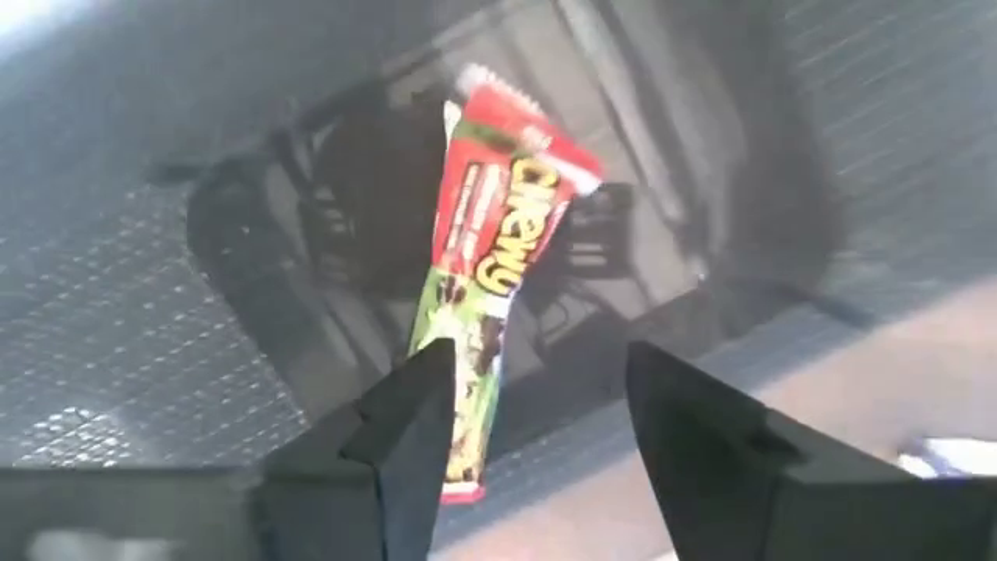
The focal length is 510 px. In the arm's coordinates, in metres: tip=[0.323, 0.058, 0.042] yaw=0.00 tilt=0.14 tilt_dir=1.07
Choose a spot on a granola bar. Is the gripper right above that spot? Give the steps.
Granola bar: pixel (497, 256)
Spot straight below the gripper: (522, 298)
Gap right in the image ≈ -0.009 m
Gap up in the image ≈ 0.019 m
Image right, in the arm's axes = (cos(yaw), sin(yaw)) = (cos(0.00), sin(0.00)) = (1.000, 0.000)
Image up, in the arm's axes = (-sin(yaw), cos(yaw)) = (0.000, 1.000)
Move = gap right * image right + gap up * image up = -0.009 * (1.000, 0.000) + 0.019 * (0.000, 1.000) = (-0.009, 0.019) m
New position = tip + move = (0.323, 0.058) + (-0.009, 0.019) = (0.314, 0.077) m
Length of the move = sqrt((-0.009)^2 + 0.019^2) = 0.021 m
Lined up (within 0.02 m)? 0.021 >= 0.02, so no
